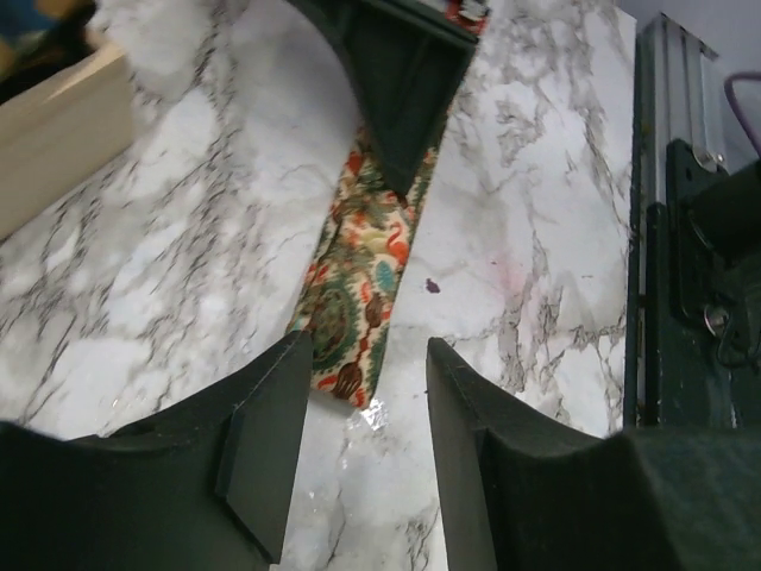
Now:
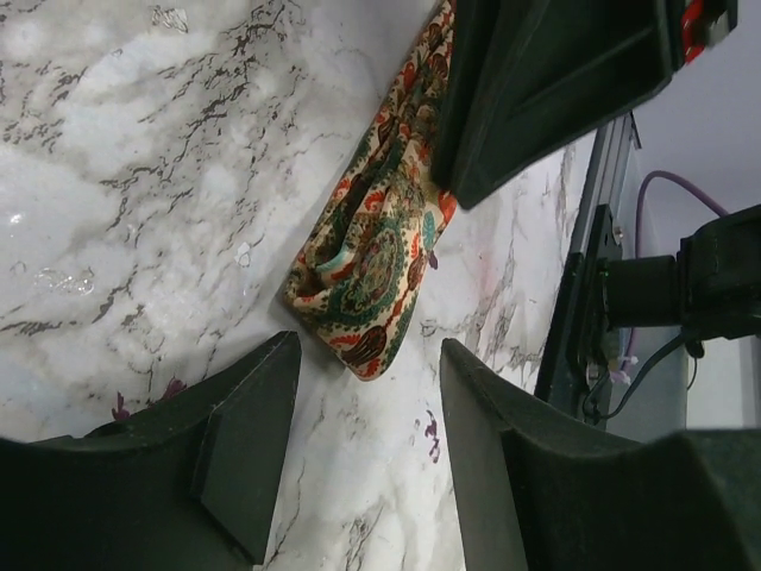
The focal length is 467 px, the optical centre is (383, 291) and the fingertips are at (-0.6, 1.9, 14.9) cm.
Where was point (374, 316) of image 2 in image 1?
[341, 356]
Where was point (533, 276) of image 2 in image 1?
[579, 253]
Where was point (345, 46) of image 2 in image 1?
[289, 170]
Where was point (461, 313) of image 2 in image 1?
[485, 319]
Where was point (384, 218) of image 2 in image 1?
[326, 283]
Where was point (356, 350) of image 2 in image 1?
[338, 387]
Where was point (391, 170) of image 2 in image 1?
[332, 245]
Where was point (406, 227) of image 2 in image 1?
[351, 282]
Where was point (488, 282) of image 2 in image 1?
[512, 281]
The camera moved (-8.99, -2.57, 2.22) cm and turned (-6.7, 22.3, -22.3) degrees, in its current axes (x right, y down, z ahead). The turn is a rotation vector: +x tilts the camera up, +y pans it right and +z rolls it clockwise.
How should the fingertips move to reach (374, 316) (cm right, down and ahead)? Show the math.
In image 1: (341, 356)
Lens distortion: small
With the camera's turn undone = (341, 356) rotated by (6.7, -22.3, 22.3) degrees = (132, 245)
Parallax in x = 132 - 374 = -242 px
Pixels from centre = 132 - 383 = -251 px
Depth = (focal length × move right - pixels from centre × move ahead) / parallax = (467 × (-8.99) - (-251) × 2.22) / (-242) = (-4198.33 - (-557.22)) / (-242) = -3641.11 / (-242) = 15.0 cm
Right of the camera = (x - centre x) × depth / focal length = (374 - 383) × 15.0 / 467 = -0.3 cm
Down from the camera = (y - centre y) × depth / focal length = (316 - 291) × 15.0 / 467 = 0.8 cm
Offset = (right, down, depth) - fingertips = (-0.3, 0.8, 15.0) - (-0.6, 1.9, 14.9) = (0.3, -1.1, 0.1) cm
Is that point where the fingertips would close? maybe
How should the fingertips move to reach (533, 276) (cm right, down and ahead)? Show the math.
In image 1: (579, 253)
Lens distortion: small
With the camera's turn undone = (579, 253) rotated by (6.7, -22.3, 22.3) degrees = (401, 242)
Parallax in x = 401 - 533 = -132 px
Pixels from centre = 401 - 383 = 18 px
Depth = (focal length × move right - pixels from centre × move ahead) / parallax = (467 × (-8.99) - 18 × 2.22) / (-132) = (-4198.33 - 39.96) / (-132) = -4238.29 / (-132) = 32.1 cm
Right of the camera = (x - centre x) × depth / focal length = (533 - 383) × 32.1 / 467 = 10.3 cm
Down from the camera = (y - centre y) × depth / focal length = (276 - 291) × 32.1 / 467 = -1.0 cm
Offset = (right, down, depth) - fingertips = (10.3, -1.0, 32.1) - (-0.6, 1.9, 14.9) = (10.9, -2.9, 17.2) cm
Is that point where the fingertips would close? no
